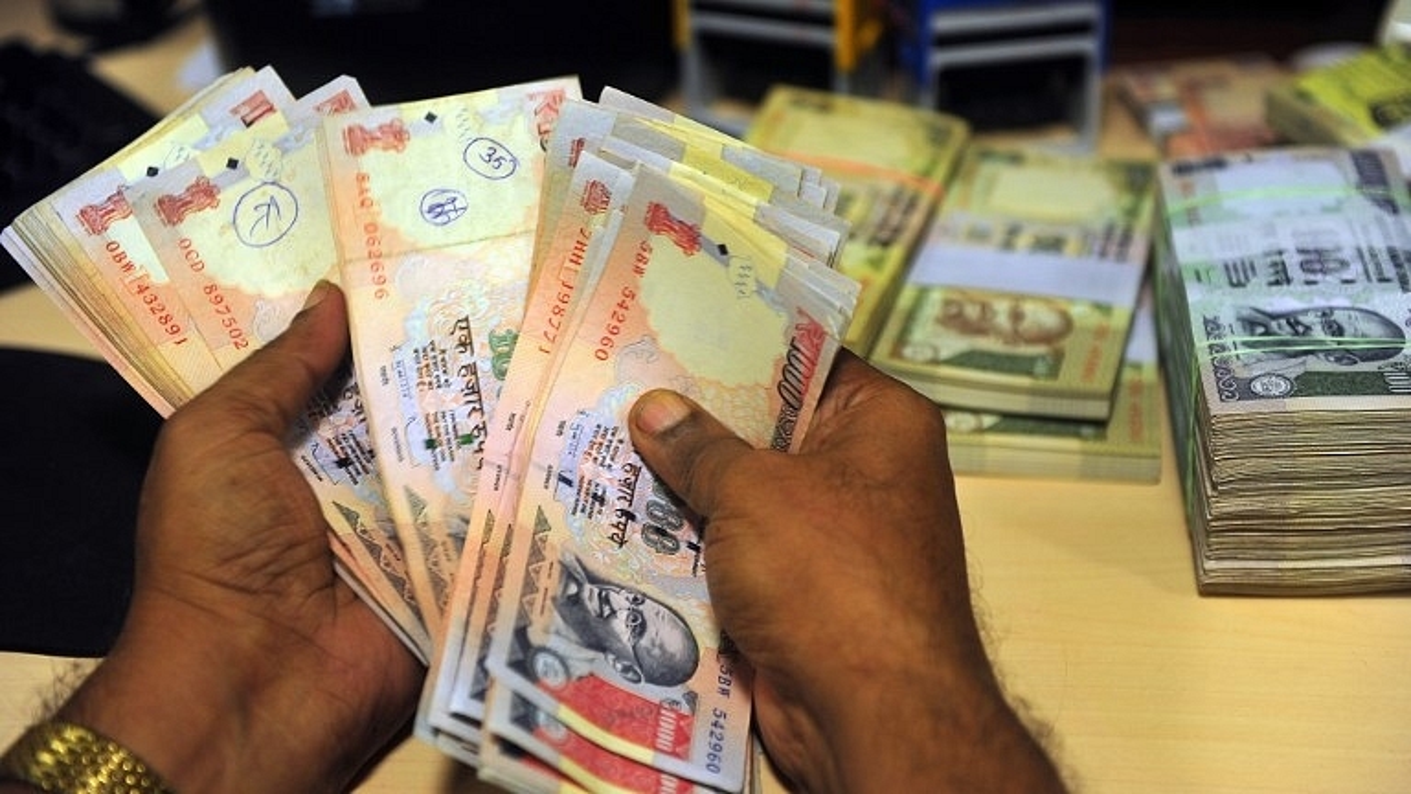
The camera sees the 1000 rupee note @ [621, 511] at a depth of 61.5 cm.
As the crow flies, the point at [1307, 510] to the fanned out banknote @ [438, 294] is 26.3 cm.
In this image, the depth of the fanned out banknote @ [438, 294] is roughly 64.4 cm.
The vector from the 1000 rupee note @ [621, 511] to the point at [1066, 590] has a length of 14.4 cm.
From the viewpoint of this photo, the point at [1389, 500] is 63.4 cm away.
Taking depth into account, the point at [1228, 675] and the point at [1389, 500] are 7.0 cm apart.
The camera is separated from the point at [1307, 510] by 63.7 cm.
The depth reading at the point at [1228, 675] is 63.0 cm.
